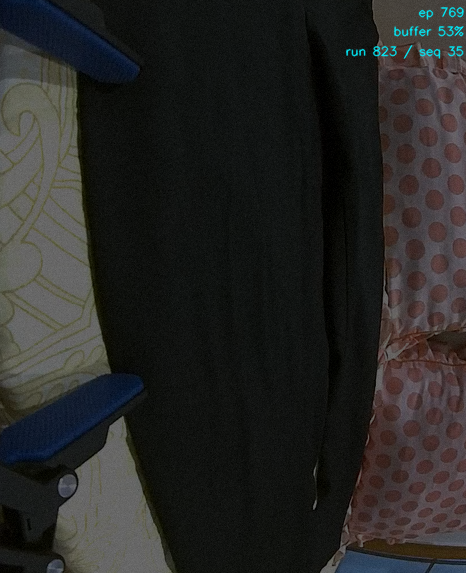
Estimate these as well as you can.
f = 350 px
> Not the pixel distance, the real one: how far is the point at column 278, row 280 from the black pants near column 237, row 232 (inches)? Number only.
1.9
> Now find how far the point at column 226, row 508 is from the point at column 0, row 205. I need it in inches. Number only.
7.2
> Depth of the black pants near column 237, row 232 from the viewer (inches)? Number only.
6.2
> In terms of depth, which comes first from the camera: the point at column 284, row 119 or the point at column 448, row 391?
point at column 284, row 119
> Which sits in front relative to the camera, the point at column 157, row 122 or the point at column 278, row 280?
point at column 157, row 122
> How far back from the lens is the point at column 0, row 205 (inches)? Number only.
3.1
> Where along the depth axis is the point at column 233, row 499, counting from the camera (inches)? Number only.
6.9
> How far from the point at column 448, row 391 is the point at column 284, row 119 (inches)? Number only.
20.0
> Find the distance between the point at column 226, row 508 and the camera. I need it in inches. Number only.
6.7
